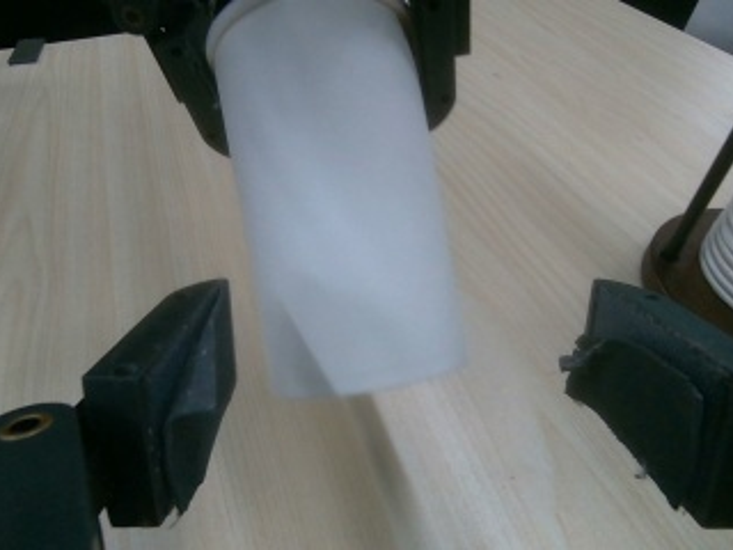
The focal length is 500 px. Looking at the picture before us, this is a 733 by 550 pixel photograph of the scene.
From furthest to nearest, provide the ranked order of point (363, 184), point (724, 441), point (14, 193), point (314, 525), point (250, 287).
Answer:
point (14, 193) → point (250, 287) → point (314, 525) → point (363, 184) → point (724, 441)

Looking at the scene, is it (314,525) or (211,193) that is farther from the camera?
(211,193)

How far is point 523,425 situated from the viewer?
0.185 metres

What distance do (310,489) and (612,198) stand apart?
0.223 meters

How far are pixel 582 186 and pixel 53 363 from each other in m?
0.279

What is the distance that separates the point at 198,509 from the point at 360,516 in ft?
0.177

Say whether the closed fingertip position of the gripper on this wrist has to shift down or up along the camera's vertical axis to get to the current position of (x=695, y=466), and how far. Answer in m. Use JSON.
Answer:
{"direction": "down", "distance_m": 0.020}

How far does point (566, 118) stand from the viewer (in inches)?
13.30

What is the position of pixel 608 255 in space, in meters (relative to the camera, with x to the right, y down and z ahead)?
(0.120, -0.010, 0.247)

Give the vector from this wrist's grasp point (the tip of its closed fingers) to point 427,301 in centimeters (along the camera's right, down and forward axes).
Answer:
(0.6, -0.1, 0.1)

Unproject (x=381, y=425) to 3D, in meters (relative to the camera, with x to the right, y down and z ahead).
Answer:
(0.005, 0.056, 0.185)

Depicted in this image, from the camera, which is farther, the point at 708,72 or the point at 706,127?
the point at 708,72

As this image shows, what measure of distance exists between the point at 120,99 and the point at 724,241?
0.371 m

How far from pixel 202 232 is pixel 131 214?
4.4 centimetres

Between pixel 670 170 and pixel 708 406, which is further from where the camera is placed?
pixel 670 170

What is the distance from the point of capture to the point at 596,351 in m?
0.090

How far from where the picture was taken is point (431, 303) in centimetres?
11.4

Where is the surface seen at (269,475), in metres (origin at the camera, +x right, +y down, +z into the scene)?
(-0.034, 0.069, 0.172)

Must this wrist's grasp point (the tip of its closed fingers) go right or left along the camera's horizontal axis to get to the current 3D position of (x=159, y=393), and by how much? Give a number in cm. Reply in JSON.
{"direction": "left", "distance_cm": 3.5}

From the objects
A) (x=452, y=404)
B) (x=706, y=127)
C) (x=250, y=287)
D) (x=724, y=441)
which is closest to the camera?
(x=724, y=441)

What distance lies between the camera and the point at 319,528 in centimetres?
16.1

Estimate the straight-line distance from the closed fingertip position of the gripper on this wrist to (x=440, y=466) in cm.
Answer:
8.9

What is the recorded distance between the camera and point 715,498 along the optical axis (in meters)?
0.068

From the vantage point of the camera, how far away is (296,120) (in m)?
0.106

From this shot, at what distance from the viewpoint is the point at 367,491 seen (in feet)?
0.553

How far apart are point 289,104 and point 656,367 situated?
0.084m

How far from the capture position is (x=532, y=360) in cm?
20.4
